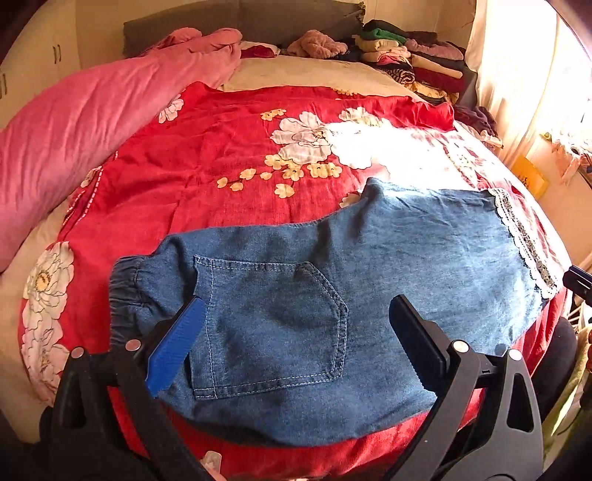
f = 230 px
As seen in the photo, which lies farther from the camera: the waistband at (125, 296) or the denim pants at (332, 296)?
The denim pants
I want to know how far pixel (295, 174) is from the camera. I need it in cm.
Approximately 27.0 centimetres
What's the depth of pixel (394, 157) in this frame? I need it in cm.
Approximately 32.4 centimetres
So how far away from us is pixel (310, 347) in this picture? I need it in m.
Approximately 0.144 metres
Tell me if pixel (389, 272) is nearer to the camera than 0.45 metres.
Yes
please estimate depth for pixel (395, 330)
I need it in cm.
Approximately 9.6 centimetres
